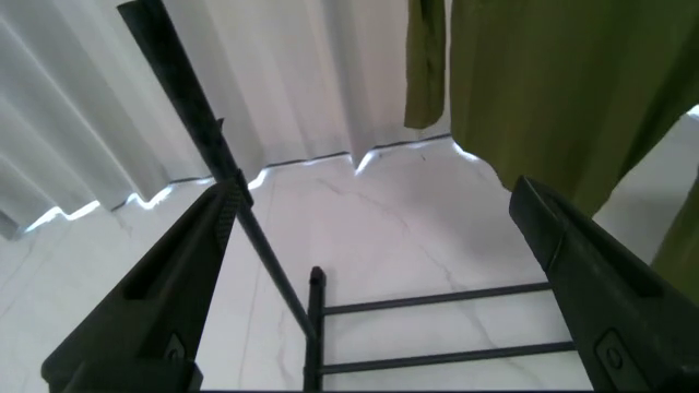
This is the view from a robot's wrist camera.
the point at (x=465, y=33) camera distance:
0.448 m.
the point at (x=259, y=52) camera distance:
1.119 m.
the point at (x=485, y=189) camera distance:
1.119 m.
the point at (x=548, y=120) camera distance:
0.416 m.
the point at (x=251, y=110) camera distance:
1.256 m.
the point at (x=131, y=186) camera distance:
1.323 m.
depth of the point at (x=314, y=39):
1.075 m.
